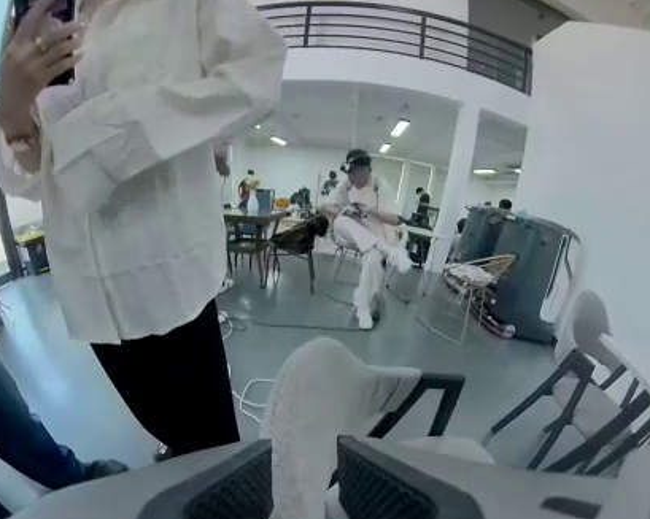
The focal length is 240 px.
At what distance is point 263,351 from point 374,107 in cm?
433.6

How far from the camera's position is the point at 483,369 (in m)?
1.376

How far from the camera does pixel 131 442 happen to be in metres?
0.607

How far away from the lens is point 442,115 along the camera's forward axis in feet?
12.190

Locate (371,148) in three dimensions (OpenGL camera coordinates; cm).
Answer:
(131.8, 318.1, -682.4)

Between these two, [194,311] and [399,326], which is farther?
[399,326]

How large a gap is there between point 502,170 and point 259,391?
745.0cm

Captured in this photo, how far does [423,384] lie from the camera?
14.49 inches

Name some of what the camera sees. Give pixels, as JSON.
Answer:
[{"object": "bystander", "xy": [145, 146]}, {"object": "backrest", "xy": [312, 432]}]

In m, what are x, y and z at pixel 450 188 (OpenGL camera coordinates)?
(1.675, 1.004, -3.145)

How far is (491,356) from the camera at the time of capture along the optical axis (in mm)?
1525

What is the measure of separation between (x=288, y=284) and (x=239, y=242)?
0.661m

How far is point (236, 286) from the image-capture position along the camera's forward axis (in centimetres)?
215.4

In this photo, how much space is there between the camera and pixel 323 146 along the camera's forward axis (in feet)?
20.286

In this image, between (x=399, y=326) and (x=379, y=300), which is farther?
(x=379, y=300)

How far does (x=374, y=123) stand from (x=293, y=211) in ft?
9.199

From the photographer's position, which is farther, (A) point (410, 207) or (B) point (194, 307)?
(A) point (410, 207)

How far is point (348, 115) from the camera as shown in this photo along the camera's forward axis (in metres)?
4.561
